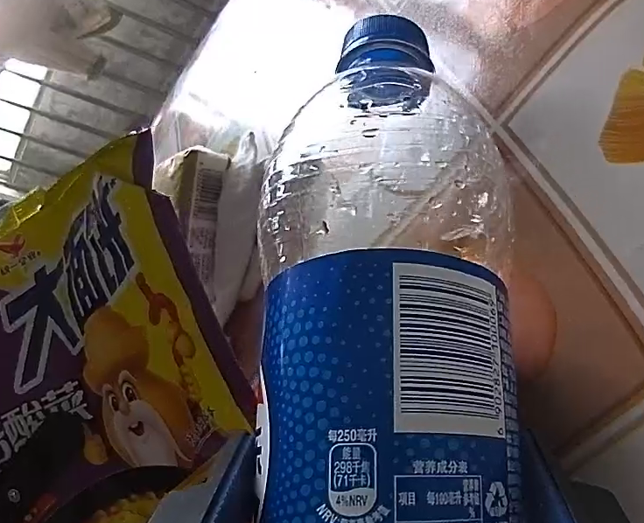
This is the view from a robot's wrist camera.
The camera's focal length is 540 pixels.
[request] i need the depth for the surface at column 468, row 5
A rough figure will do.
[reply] 0.22 m
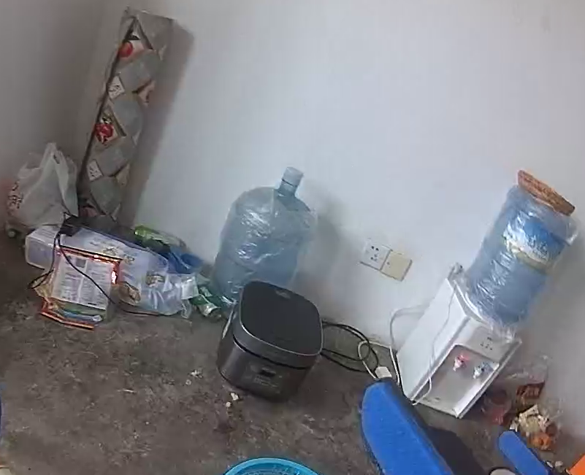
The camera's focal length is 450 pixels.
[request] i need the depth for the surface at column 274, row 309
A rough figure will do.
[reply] 1.14 m
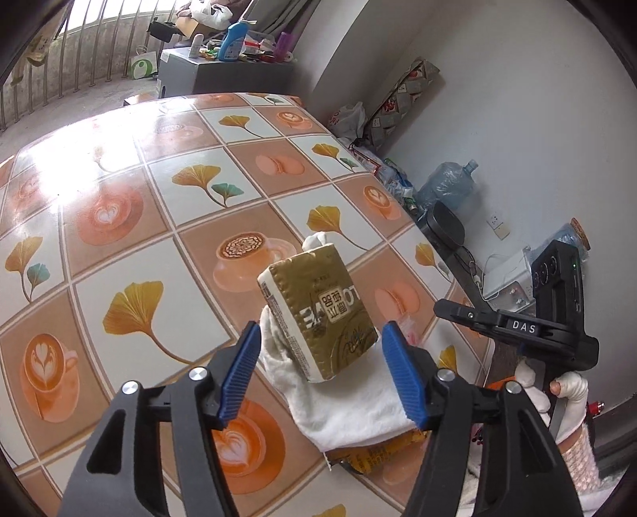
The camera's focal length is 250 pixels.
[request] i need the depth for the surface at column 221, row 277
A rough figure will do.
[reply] 0.16 m
